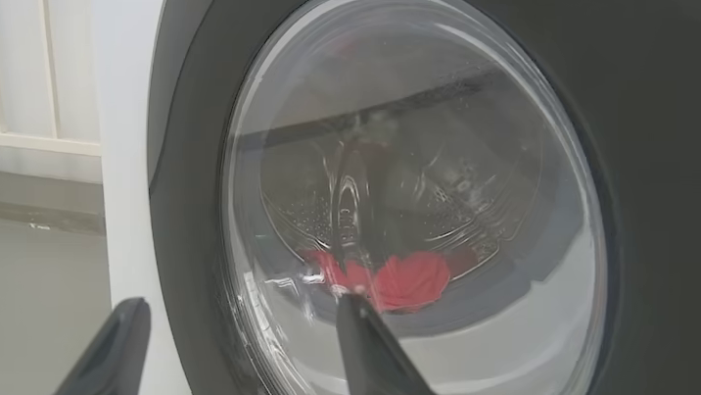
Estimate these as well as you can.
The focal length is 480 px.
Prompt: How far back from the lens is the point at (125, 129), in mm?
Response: 399

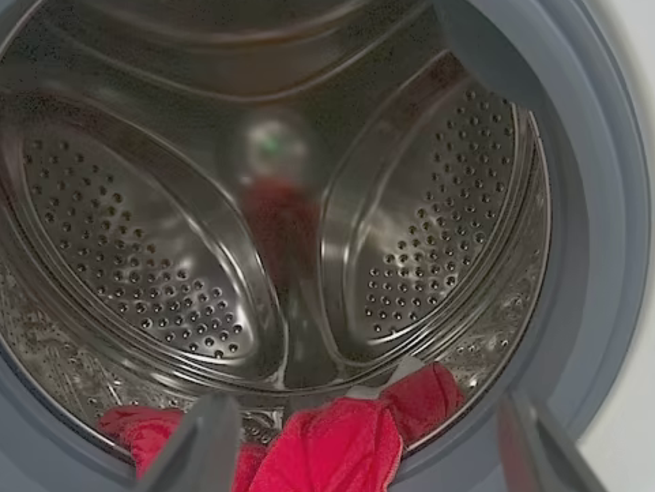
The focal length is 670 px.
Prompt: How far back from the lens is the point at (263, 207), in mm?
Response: 598

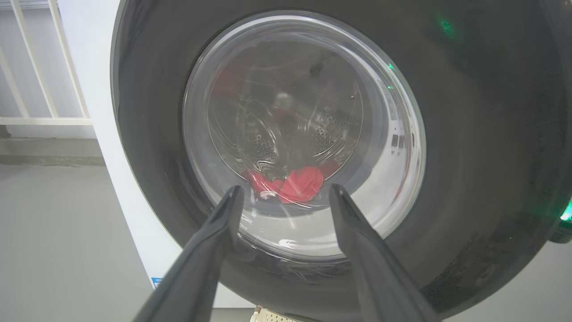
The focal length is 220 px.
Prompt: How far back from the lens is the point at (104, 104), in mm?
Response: 284

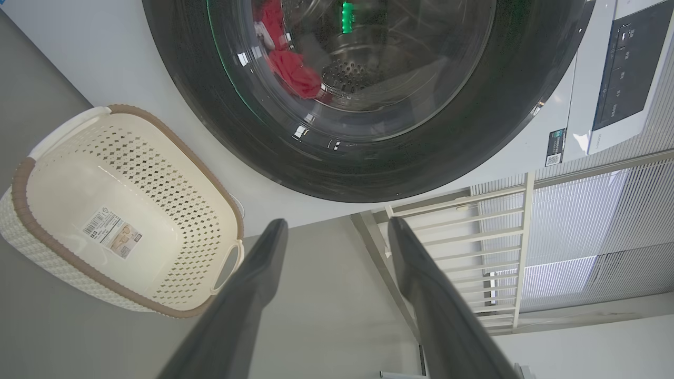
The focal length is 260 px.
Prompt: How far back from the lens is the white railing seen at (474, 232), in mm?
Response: 1589

